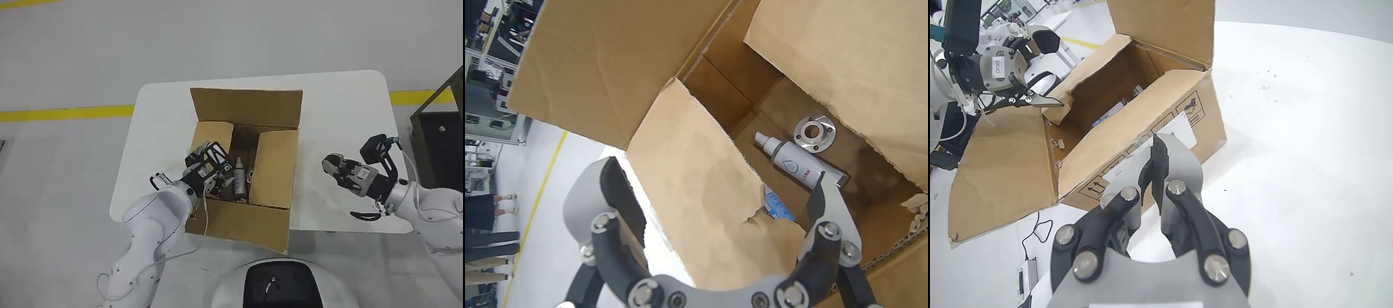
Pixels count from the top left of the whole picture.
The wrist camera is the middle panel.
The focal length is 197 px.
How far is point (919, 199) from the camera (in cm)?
11.1
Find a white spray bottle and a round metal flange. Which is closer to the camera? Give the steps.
White spray bottle: at (792, 159), depth ~ 25.6 cm
Round metal flange: at (815, 135), depth ~ 28.4 cm
Comparison: 25.6 < 28.4
Closer to the camera: white spray bottle
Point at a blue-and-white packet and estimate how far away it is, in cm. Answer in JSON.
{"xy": [778, 205], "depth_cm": 30.2}
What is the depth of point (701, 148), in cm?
18.5
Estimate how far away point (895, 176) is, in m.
0.23
